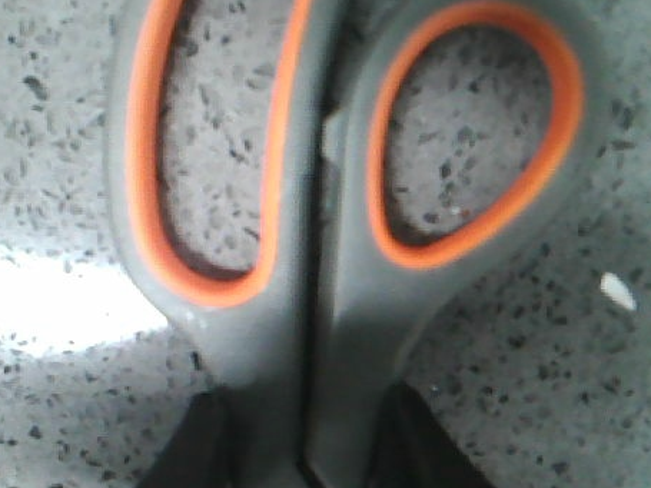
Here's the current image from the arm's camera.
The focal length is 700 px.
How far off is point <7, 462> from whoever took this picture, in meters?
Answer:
I'd estimate 0.127 meters.
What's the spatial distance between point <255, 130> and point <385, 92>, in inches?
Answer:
The distance is about 1.0 inches.
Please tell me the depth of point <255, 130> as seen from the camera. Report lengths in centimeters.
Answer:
12.1 centimeters from the camera.
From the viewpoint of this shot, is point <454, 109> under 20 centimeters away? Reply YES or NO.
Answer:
YES.
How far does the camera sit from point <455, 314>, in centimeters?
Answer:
Estimated at 12.4 centimeters.
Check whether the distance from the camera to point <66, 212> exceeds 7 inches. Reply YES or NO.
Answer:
NO.
